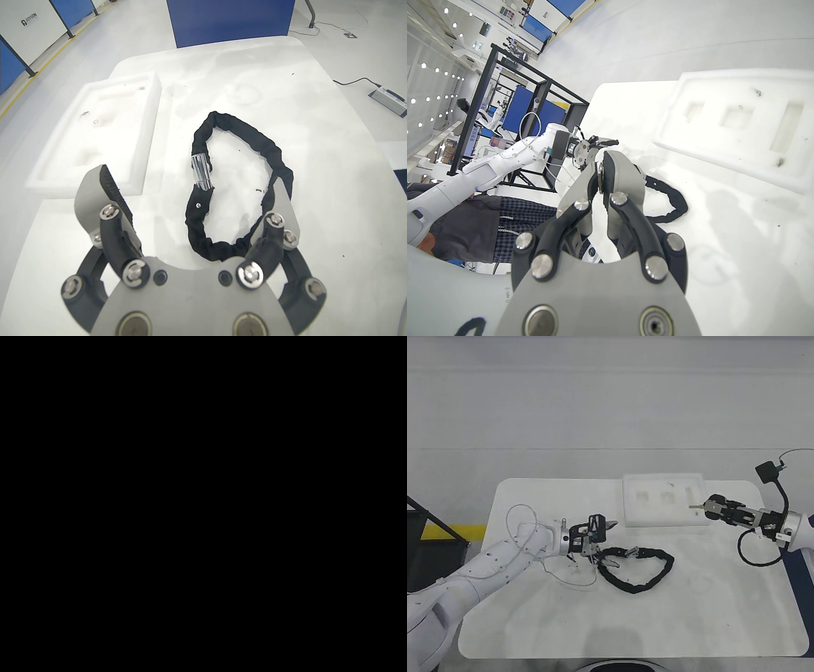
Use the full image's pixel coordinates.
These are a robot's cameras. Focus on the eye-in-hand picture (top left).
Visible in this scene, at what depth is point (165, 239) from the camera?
0.670 feet

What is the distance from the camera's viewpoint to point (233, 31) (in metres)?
0.491

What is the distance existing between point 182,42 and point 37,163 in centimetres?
59.0

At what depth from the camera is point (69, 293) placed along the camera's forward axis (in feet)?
0.202

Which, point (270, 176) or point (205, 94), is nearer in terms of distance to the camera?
point (270, 176)

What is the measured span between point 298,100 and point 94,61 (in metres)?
2.738

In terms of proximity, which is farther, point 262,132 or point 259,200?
point 262,132

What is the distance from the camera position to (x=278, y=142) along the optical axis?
0.256 meters

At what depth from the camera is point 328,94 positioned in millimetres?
298

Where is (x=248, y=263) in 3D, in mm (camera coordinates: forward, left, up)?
(61, -22, -38)

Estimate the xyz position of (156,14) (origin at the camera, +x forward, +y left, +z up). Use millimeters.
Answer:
(2640, 712, 2912)

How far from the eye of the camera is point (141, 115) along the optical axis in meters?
0.287

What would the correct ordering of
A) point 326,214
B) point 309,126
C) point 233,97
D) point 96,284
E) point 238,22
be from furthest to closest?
point 238,22, point 233,97, point 309,126, point 326,214, point 96,284

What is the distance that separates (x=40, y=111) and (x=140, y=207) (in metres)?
2.278

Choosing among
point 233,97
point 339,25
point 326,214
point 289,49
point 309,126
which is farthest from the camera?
point 339,25

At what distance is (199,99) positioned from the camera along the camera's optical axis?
0.346 m

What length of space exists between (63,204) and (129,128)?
17.8 centimetres

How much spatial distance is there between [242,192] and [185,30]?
604 mm

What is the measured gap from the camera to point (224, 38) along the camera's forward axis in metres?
0.510

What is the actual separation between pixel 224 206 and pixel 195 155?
0.271 feet

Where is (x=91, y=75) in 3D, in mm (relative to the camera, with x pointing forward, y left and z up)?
(1809, 1293, 1190)

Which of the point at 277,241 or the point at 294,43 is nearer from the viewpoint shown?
the point at 277,241

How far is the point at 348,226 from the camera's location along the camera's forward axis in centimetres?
17.8
